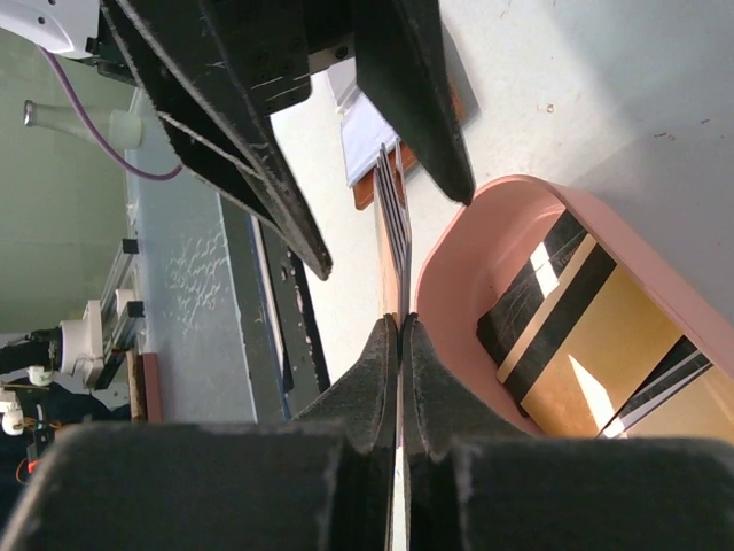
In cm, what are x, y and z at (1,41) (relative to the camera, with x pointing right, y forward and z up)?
(-84.6, 120.9, 54.2)

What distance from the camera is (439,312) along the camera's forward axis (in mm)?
245

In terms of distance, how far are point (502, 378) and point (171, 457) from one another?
8.72 inches

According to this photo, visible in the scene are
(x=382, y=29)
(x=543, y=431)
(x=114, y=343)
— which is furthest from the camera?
(x=114, y=343)

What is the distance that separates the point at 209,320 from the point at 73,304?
5.387ft

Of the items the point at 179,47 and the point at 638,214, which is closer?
the point at 179,47

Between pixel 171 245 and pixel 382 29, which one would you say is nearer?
pixel 382 29

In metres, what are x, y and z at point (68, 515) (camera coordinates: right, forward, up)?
(-0.018, 0.031, -0.015)

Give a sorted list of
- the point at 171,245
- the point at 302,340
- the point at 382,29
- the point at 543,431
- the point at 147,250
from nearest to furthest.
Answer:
the point at 382,29
the point at 543,431
the point at 302,340
the point at 171,245
the point at 147,250

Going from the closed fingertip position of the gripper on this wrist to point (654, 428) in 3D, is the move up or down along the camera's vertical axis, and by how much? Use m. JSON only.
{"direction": "down", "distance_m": 0.041}

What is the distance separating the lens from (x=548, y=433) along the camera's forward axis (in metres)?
0.215

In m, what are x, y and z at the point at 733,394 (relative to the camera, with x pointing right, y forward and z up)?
(0.125, 0.158, -0.040)

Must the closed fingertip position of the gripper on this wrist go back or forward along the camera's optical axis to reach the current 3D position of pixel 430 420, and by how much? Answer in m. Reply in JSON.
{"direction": "back", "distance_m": 0.072}

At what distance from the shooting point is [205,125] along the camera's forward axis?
17.0cm

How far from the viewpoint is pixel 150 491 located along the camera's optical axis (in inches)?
1.25

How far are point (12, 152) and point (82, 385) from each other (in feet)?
2.441

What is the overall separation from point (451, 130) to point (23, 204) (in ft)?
5.699

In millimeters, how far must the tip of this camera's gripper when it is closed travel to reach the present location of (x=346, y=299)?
224

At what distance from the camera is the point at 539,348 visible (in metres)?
0.220

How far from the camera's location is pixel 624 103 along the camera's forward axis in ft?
0.659

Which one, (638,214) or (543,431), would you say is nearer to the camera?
(638,214)

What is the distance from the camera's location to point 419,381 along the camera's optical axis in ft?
0.315

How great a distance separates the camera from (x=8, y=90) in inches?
50.90

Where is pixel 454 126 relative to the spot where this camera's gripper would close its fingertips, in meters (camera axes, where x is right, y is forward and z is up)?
(0.019, 0.015, 0.067)

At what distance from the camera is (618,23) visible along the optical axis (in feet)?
0.667

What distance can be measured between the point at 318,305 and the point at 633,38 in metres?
0.285

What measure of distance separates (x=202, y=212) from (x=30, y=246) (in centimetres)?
136.1
